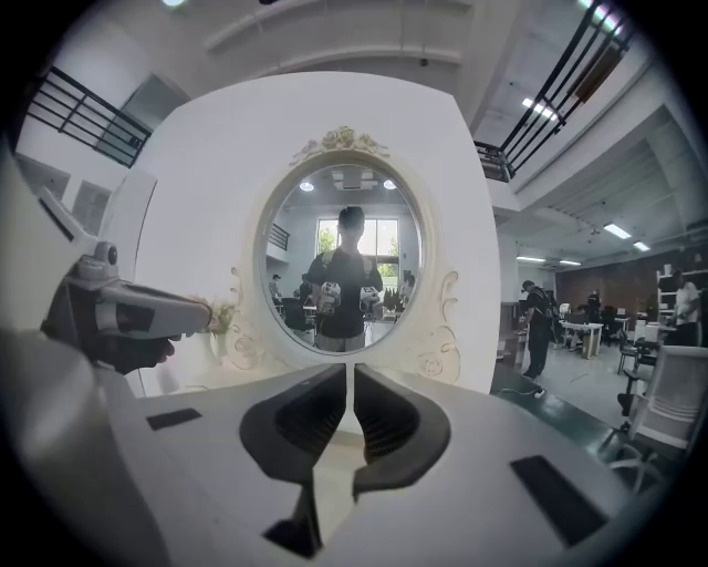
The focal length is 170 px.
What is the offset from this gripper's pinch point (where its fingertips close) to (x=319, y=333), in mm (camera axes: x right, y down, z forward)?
(-85, 89, 325)

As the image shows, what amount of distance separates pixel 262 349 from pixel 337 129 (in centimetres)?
70.5

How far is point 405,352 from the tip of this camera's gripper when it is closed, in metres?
0.309

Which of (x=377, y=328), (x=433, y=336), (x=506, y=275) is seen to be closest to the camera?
(x=433, y=336)

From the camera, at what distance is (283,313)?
0.442m

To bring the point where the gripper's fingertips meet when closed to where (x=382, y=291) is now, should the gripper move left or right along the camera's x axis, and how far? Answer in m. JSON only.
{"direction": "right", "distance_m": 0.081}

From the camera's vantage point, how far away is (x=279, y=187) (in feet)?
1.485

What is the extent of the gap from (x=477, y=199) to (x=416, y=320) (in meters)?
0.408

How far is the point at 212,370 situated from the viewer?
1.424 ft

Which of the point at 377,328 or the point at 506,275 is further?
the point at 506,275

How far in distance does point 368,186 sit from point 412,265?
0.861ft

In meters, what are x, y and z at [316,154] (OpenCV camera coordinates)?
(-0.111, -0.386, 0.432)

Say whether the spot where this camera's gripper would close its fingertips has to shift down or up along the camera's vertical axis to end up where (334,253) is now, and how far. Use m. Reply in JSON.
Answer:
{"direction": "up", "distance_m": 0.129}

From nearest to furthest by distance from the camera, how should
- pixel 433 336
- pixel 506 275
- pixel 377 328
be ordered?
pixel 433 336 → pixel 377 328 → pixel 506 275

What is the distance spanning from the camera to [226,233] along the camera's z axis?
1.490 feet

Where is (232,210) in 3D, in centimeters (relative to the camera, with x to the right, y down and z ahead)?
(-40.0, -23.2, 45.9)

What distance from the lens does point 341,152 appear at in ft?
1.408

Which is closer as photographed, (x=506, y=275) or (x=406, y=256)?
(x=406, y=256)

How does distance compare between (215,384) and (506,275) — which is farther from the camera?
(506,275)

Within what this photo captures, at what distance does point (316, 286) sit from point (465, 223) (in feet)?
1.455

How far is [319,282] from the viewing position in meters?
0.444

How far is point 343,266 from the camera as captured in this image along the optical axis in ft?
1.449

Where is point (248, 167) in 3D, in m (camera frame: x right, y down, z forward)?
(-0.376, -0.405, 0.471)

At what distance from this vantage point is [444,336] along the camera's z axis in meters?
0.360

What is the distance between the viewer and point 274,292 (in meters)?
0.448

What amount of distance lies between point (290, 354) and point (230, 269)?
0.313 metres

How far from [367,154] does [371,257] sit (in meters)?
0.305
